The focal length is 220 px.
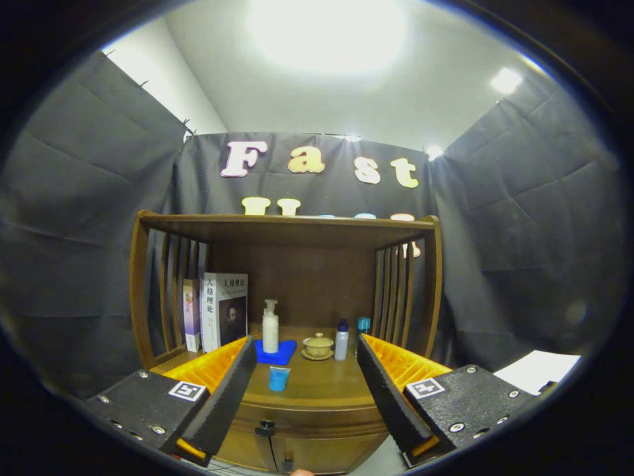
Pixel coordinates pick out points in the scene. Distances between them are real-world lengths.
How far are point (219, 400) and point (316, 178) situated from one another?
128.8 centimetres

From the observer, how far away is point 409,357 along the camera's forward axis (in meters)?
0.096

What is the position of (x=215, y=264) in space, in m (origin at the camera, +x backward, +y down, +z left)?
(-0.636, 0.094, 0.324)

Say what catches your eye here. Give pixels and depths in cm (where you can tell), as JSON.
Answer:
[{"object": "blue mat", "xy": [279, 354], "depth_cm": 48.2}, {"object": "bench", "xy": [331, 387], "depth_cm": 34.7}, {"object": "drawer", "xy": [307, 415]}, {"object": "pump bottle", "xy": [271, 326], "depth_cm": 50.8}, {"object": "lidded tea bowl", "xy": [318, 346], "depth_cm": 48.0}]

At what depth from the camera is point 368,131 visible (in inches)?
94.14

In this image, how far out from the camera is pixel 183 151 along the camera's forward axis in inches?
44.54

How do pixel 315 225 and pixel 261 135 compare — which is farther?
pixel 261 135

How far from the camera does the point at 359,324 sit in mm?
524

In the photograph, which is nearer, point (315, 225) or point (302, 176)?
point (315, 225)

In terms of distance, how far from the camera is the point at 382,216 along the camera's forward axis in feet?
4.080

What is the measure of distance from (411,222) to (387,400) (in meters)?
0.312

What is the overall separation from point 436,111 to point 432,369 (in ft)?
9.237

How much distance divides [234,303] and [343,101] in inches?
98.40

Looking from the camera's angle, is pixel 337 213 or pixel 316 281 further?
pixel 337 213

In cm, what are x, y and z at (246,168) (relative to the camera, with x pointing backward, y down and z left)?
(-120.9, -49.2, 42.1)

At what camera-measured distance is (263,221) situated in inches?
12.75

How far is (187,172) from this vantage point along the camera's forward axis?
1094 mm

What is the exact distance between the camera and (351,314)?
2.056 feet
